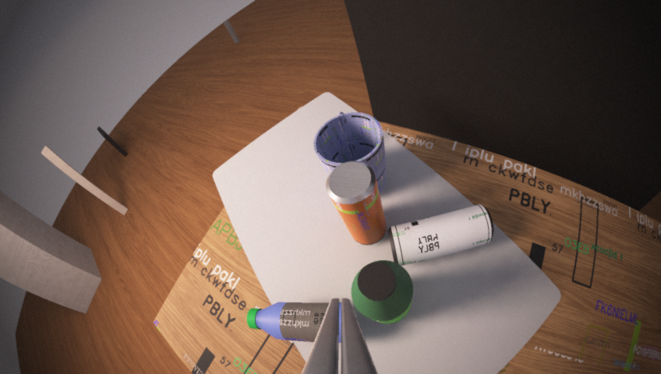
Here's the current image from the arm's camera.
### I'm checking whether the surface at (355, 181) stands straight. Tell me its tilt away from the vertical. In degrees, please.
90

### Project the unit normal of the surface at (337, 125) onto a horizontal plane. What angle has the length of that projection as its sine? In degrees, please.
88

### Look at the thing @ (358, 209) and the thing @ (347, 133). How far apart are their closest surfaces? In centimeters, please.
1.2

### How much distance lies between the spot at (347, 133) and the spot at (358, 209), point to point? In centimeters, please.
15.8

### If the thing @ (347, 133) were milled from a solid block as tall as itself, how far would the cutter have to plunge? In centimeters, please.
10.5

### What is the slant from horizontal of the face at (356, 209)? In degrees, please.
90

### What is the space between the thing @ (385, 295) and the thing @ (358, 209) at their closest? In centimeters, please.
5.5

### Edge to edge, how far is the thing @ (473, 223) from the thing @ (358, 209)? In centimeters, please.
0.8

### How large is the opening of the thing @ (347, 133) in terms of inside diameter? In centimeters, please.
8.6

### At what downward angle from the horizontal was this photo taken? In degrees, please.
54

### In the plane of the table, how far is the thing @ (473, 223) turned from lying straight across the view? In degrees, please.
5

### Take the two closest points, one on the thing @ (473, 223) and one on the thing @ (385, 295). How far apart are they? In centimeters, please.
1.5

